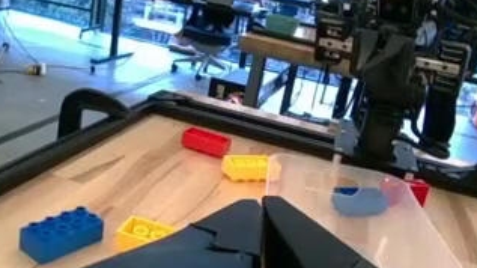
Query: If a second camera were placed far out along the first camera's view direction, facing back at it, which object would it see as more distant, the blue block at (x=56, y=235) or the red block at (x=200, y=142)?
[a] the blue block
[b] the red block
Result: a
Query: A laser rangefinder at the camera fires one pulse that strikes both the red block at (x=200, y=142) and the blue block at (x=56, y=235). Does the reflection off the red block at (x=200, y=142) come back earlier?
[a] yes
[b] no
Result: b
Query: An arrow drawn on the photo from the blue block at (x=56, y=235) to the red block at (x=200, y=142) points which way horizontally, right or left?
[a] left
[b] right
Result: b
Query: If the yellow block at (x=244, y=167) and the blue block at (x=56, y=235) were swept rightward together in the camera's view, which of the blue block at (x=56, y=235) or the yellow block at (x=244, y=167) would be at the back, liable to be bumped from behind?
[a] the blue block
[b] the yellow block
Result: a
